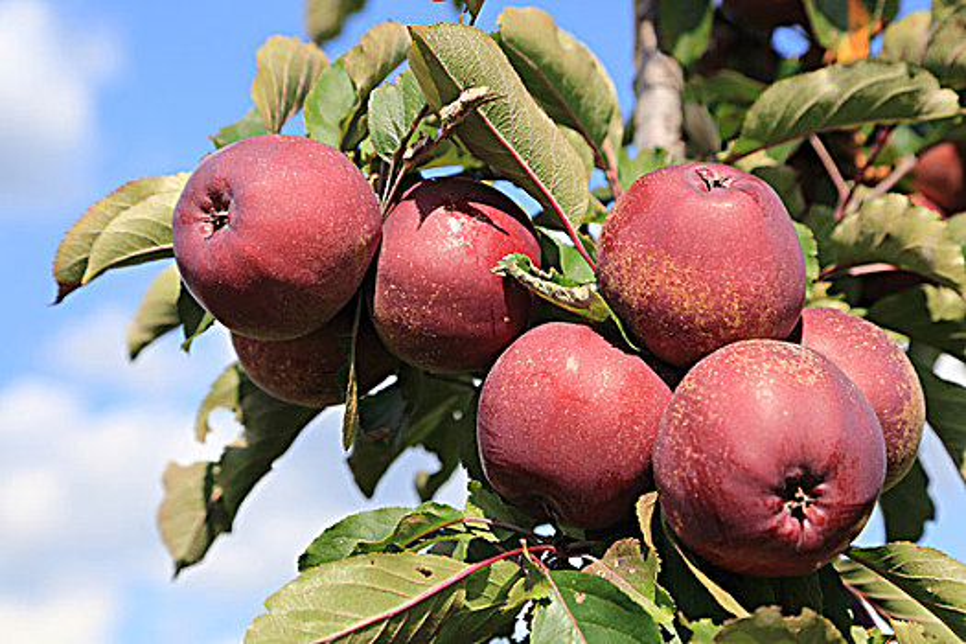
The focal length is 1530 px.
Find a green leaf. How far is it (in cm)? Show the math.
Pixel: (841, 102)
Endpoints: (746, 120), (950, 91)
Span in pixels = √((950 - 746)² + (120 - 91)²) = 206 px
True span ≈ 8.6 cm
Distance = focal length × true span / span in pixels = 1530 × 8.6 / 206 = 63.9 cm
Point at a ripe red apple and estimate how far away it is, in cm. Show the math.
Pixel: (768, 459)
Endpoints: (755, 341), (779, 575)
Span in pixels = √((779 - 755)² + (575 - 341)²) = 235 px
True span ≈ 7.0 cm
Distance = focal length × true span / span in pixels = 1530 × 7.0 / 235 = 45.6 cm
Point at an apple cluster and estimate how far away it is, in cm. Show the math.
Pixel: (571, 389)
Endpoints: (173, 218), (913, 455)
Span in pixels = √((913 - 173)² + (455 - 218)²) = 777 px
True span ≈ 25.0 cm
Distance = focal length × true span / span in pixels = 1530 × 25.0 / 777 = 49.2 cm
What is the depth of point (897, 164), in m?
0.76
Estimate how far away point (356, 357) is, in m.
0.56
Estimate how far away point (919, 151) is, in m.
0.75
